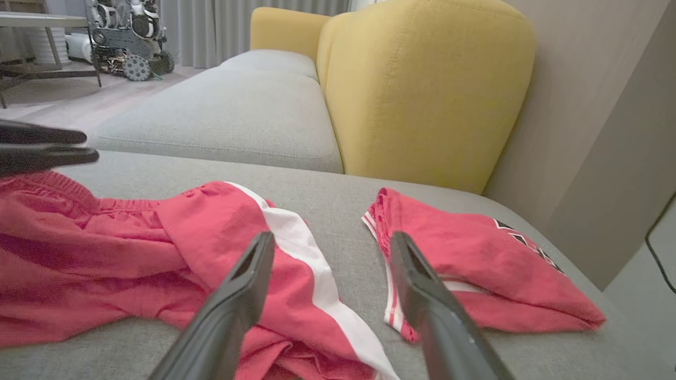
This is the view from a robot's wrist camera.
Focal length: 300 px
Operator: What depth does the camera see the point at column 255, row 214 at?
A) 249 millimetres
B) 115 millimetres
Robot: A
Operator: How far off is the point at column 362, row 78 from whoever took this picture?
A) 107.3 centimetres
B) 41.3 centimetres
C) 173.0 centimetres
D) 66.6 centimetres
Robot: D
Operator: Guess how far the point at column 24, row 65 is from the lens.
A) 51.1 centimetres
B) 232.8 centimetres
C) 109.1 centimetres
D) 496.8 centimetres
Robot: B
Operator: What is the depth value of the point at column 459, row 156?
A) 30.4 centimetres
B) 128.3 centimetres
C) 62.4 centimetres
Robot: C
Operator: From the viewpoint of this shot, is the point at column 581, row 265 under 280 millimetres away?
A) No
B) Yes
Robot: A
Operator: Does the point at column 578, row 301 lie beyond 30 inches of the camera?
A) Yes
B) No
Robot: B
